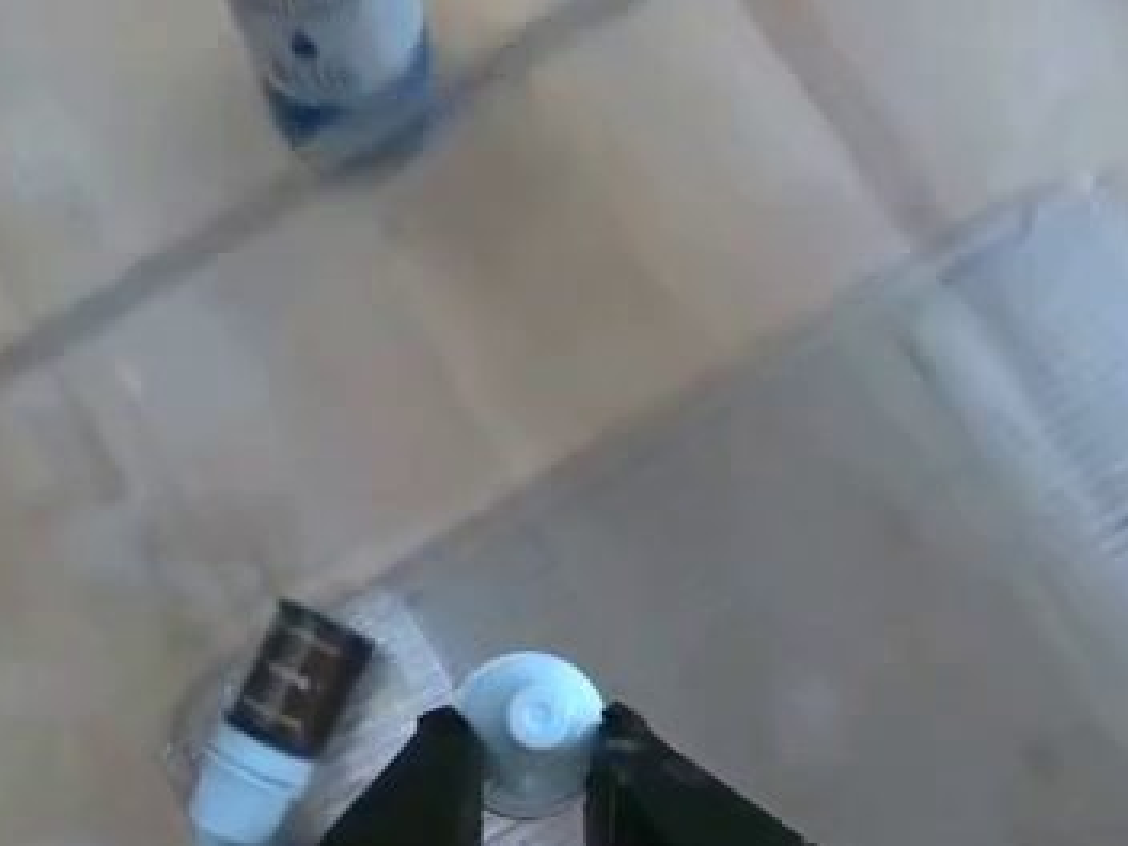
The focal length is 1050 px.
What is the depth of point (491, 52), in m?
0.210
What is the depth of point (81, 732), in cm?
19.5
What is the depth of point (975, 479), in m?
0.187
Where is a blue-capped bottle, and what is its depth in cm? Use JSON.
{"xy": [341, 46], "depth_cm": 17.4}
